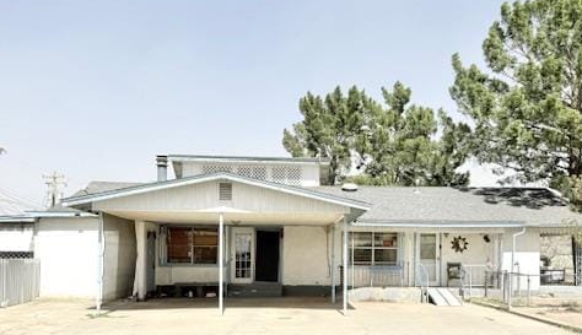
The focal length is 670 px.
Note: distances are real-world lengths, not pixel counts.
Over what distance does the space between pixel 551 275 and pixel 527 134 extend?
5.79m

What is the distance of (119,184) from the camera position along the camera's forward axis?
27.4 meters

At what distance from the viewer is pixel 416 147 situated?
3719 centimetres

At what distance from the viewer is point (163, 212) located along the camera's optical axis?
18.1 m

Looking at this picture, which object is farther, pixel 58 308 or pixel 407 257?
pixel 407 257

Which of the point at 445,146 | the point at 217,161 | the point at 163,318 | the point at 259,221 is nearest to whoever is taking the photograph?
the point at 163,318

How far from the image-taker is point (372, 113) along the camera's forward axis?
4105 centimetres

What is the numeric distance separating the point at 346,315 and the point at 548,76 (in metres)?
15.0

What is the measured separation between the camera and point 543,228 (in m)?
24.1

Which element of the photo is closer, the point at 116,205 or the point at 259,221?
the point at 116,205

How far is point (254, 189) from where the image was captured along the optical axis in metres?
17.8

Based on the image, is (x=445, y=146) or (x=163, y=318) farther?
(x=445, y=146)

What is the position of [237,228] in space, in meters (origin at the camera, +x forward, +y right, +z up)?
(24.80, -1.96, -2.26)

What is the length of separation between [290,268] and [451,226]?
19.6ft

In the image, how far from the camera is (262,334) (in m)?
14.1

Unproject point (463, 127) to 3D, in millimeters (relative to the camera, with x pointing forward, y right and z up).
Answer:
(32376, 8413, 1977)

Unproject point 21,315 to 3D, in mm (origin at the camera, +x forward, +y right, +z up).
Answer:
(17605, -6941, -3836)

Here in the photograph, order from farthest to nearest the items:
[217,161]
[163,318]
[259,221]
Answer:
[217,161], [259,221], [163,318]

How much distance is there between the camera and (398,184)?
38.5 meters

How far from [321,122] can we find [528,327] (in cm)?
2794

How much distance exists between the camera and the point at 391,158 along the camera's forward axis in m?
38.5

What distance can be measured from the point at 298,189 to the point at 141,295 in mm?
8231

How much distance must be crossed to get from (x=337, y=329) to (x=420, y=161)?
22.9 m
